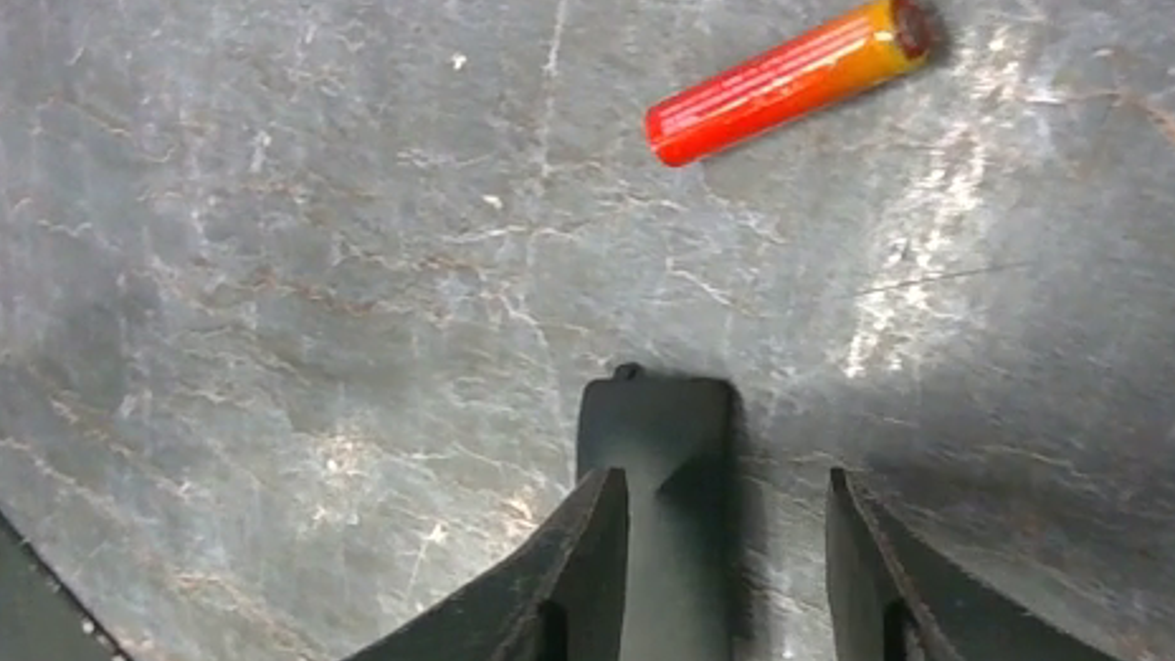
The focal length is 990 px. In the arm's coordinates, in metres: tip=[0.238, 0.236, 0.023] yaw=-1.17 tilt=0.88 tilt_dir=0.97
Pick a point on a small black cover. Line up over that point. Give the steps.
Small black cover: at (667, 520)
Spot straight below the gripper: (768, 471)
Gap right in the image ≈ -0.012 m
Gap up in the image ≈ -0.008 m
Image right, in the arm's axes = (cos(yaw), sin(yaw)) = (cos(-1.17), sin(-1.17)) = (0.390, -0.921)
Image up, in the arm's axes = (-sin(yaw), cos(yaw)) = (0.921, 0.390)
Move = gap right × image right + gap up × image up = -0.012 × (0.390, -0.921) + (-0.008) × (0.921, 0.390) = (-0.012, 0.008) m
Goal = tip + move = (0.238, 0.236) + (-0.012, 0.008) = (0.226, 0.244) m
Length of the move = √((-0.012)² + 0.008²) = 0.014 m
Lined up before the move (within 0.02 m)? 0.014 < 0.02, so yes
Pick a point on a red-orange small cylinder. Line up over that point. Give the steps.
Red-orange small cylinder: at (781, 79)
Spot straight below the gripper: (768, 471)
Gap right in the image ≈ 0.009 m
Gap up in the image ≈ 0.059 m
Image right, in the arm's axes = (cos(yaw), sin(yaw)) = (cos(-1.17), sin(-1.17)) = (0.390, -0.921)
Image up, in the arm's axes = (-sin(yaw), cos(yaw)) = (0.921, 0.390)
Move = gap right × image right + gap up × image up = 0.009 × (0.390, -0.921) + 0.059 × (0.921, 0.390) = (0.058, 0.015) m
Goal = tip + move = (0.238, 0.236) + (0.058, 0.015) = (0.296, 0.251) m
Length of the move = √(0.058² + 0.015²) = 0.060 m
Lined up before the move (within 0.02 m)? 0.060 ≥ 0.02, so no
